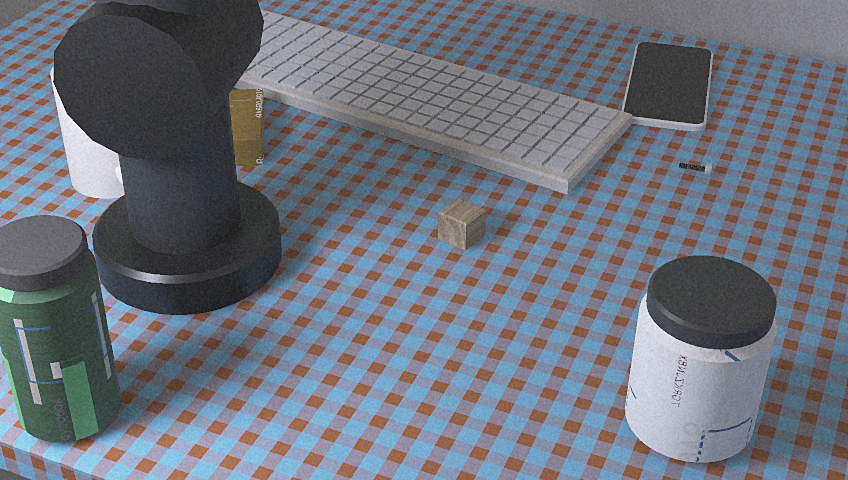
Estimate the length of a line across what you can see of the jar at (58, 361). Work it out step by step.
Actual size ≈ 14.0 cm
Endpoints: (31, 216), (73, 440)
Size in pixels = √((73 − 31)² + (440 − 216)²) = 228 px
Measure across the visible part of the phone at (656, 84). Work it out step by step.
Actual size ≈ 7.2 cm
Endpoints: (628, 81), (708, 91)
Size in pixels = √((708 − 628)² + (91 − 81)²) = 81 px
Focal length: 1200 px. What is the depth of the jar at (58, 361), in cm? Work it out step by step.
Depth = focal length × actual size ÷ size in pixels = 1200 × 14.0 ÷ 228 = 73.7 cm
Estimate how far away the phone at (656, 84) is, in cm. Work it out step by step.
Depth = focal length × actual size ÷ size in pixels = 1200 × 7.2 ÷ 81 = 106.7 cm
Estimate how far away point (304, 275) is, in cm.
87.5
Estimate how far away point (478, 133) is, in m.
1.009
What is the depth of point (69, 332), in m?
0.685
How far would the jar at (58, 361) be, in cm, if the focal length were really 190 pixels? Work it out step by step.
Depth = focal length × actual size ÷ size in pixels = 190 × 14.0 ÷ 228 = 11.7 cm
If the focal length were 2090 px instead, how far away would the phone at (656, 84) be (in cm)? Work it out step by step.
Depth = focal length × actual size ÷ size in pixels = 2090 × 7.2 ÷ 81 = 185.8 cm
